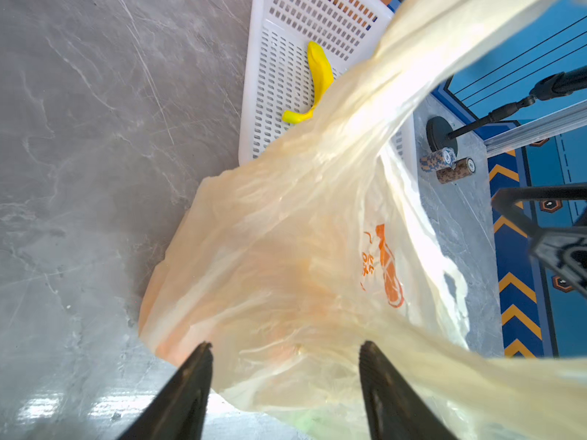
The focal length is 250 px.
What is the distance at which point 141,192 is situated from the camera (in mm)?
267

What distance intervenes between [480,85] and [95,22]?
0.830 meters

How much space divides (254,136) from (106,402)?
314 millimetres

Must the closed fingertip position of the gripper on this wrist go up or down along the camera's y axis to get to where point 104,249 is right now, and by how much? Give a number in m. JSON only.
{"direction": "up", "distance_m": 0.022}

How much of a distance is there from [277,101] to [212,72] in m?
0.098

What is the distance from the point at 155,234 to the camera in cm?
26.7

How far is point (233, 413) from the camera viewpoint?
0.277 meters

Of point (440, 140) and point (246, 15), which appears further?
point (440, 140)

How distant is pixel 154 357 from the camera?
248mm

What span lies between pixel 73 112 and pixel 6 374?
0.746 ft

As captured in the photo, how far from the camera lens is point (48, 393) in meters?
0.207

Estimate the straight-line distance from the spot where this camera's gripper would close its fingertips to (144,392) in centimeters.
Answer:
23.1

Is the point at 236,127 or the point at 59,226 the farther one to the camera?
the point at 236,127

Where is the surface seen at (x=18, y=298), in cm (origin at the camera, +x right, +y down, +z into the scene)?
(-23.5, 6.3, 20.6)

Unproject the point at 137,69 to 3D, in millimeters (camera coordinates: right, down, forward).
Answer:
(-184, -167, 284)

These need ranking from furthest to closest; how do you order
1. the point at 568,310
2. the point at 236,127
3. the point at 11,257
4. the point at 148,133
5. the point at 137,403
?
the point at 568,310
the point at 236,127
the point at 148,133
the point at 137,403
the point at 11,257

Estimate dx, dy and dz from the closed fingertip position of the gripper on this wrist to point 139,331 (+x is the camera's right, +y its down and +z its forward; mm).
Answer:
(-149, 54, 147)

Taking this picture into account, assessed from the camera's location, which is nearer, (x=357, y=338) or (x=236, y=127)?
(x=357, y=338)

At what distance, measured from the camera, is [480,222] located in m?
0.681

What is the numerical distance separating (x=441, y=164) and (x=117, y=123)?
22.91 inches

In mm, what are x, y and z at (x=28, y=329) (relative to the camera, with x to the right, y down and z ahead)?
(-227, 87, 206)

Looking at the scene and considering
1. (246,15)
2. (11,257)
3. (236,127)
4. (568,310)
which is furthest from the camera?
(568,310)

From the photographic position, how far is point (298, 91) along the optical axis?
15.71 inches

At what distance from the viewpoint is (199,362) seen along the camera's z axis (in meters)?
0.081

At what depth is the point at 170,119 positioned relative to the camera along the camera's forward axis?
0.295m

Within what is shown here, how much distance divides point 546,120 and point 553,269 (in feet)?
2.868

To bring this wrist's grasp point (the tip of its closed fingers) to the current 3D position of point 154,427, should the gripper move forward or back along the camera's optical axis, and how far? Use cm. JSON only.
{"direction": "back", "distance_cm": 3.6}
